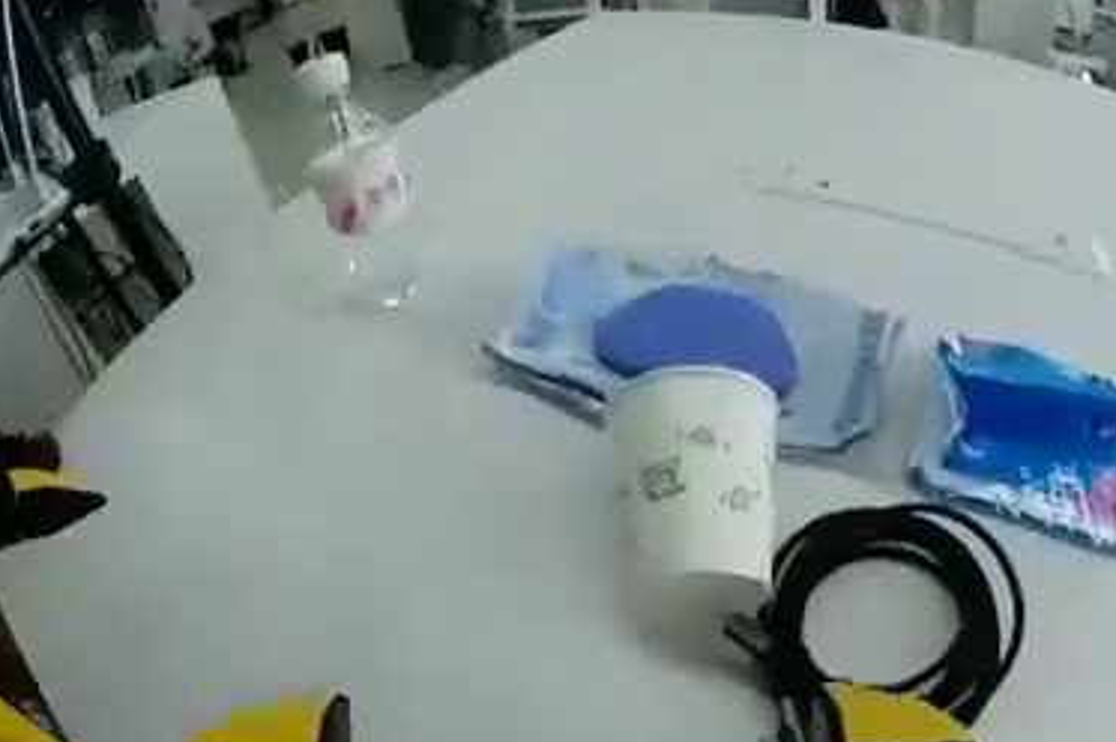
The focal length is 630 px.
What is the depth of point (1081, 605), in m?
0.200
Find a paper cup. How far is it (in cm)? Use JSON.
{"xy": [689, 489], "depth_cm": 21.5}
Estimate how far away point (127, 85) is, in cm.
382.5
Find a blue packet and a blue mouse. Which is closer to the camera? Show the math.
Blue packet: at (1042, 438), depth ≈ 23.7 cm
Blue mouse: at (692, 336), depth ≈ 32.4 cm
Compare the depths: 23.7 < 32.4
Closer: blue packet
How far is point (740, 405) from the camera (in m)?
0.232
